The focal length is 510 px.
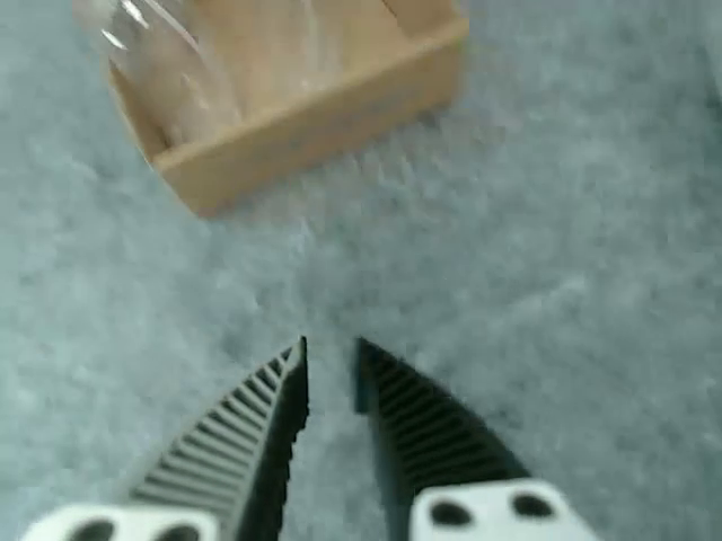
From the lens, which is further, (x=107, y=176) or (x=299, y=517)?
(x=107, y=176)

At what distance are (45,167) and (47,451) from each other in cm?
13.7

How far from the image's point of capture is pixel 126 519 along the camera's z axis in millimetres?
70

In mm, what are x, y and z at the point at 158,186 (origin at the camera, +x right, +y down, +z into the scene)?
(-97, -42, 247)

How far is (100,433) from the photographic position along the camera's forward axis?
0.721 feet

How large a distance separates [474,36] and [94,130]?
0.196 meters

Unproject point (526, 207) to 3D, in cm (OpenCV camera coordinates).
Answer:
(7.4, -2.9, 22.6)

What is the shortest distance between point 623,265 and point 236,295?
6.60 inches

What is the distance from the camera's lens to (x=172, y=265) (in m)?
0.235

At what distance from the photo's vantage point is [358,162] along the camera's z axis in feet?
0.783

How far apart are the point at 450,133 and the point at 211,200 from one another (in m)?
0.115

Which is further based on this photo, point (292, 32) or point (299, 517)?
point (292, 32)

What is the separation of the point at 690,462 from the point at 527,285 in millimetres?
90

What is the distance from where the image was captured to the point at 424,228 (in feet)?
0.747

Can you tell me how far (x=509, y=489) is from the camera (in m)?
0.077

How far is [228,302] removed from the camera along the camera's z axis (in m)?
0.228

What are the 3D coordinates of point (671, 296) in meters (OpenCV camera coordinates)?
(0.129, 0.009, 0.211)

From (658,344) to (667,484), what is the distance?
53mm

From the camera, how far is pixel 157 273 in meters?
0.235

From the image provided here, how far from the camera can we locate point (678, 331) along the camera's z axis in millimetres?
207
